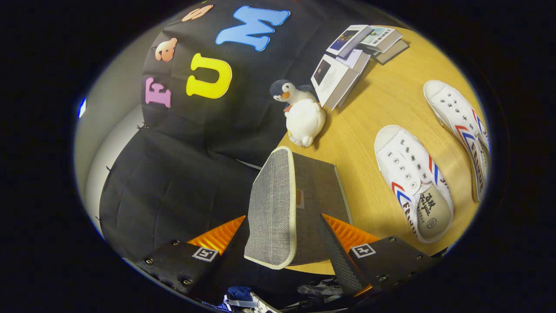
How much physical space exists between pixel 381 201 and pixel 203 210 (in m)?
0.94

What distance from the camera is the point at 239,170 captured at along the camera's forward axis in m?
1.10

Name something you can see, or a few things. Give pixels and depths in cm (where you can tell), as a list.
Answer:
- grey storage box [295, 204]
- plush penguin [302, 113]: 45.4 cm
- wooden table [369, 113]: 29.6 cm

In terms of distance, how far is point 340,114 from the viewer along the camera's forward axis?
1.341 ft

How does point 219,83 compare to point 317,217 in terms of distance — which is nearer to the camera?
point 317,217

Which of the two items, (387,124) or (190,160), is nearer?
(387,124)

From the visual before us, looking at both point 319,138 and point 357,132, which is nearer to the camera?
point 357,132

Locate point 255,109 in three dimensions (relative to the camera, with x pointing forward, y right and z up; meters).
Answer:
(0.821, -0.165, 0.376)

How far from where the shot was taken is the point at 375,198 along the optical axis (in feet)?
0.77

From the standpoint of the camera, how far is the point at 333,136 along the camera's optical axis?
0.42 m

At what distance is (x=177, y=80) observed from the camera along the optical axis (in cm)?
59.2

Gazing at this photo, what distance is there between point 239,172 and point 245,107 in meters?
0.57

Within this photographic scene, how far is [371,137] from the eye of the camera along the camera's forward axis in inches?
11.15

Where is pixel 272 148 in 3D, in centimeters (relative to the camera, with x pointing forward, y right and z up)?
(109.6, -7.1, 12.1)

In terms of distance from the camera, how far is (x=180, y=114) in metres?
0.81

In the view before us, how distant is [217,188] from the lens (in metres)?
0.93

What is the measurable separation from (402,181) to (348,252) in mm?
152

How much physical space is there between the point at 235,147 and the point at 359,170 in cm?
98.1
